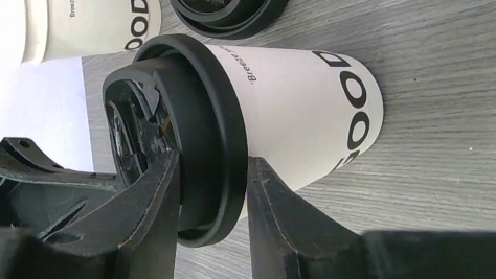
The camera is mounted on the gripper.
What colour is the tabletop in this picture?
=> The tabletop is grey, with a wood-grain look.
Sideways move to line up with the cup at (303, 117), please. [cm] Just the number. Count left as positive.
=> -3.6
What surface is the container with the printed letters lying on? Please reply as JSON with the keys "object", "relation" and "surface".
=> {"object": "container with printed letters", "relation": "on", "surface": "wood-grain surface"}
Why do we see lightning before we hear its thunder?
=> Light travels through air much faster than sound does, so the flash reaches us first.
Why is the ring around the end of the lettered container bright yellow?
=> The ring around the end of that container is actually black, not yellow.
